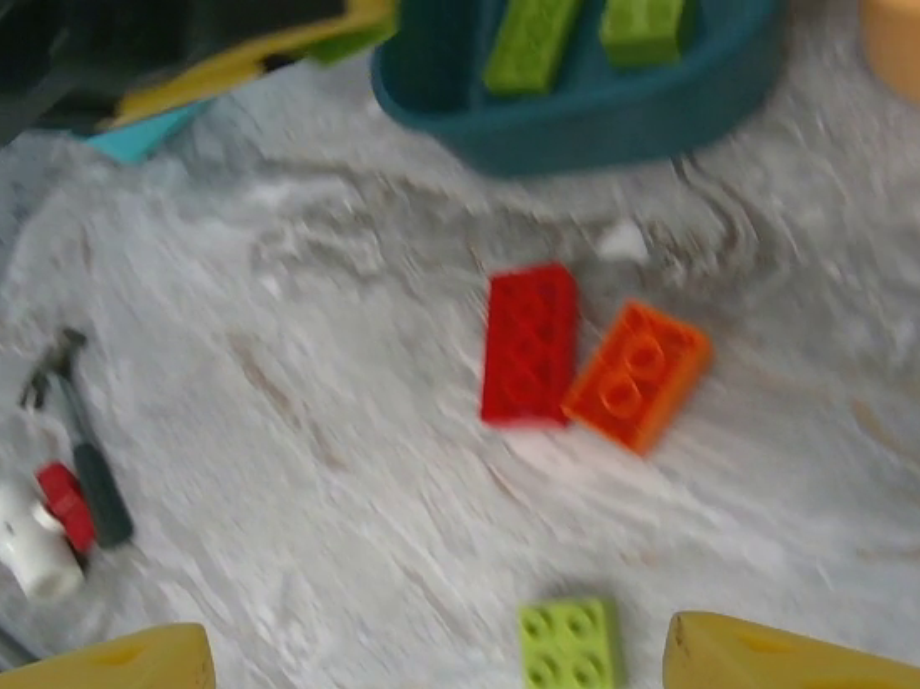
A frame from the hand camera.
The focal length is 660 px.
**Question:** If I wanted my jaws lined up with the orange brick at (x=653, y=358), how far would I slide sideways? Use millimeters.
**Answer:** 79 mm to the right.

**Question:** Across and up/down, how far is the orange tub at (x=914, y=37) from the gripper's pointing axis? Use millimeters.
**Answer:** Move the gripper 141 mm to the right and 88 mm up.

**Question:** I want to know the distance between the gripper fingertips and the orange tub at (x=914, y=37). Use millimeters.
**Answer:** Around 221 mm to the orange tub at (x=914, y=37).

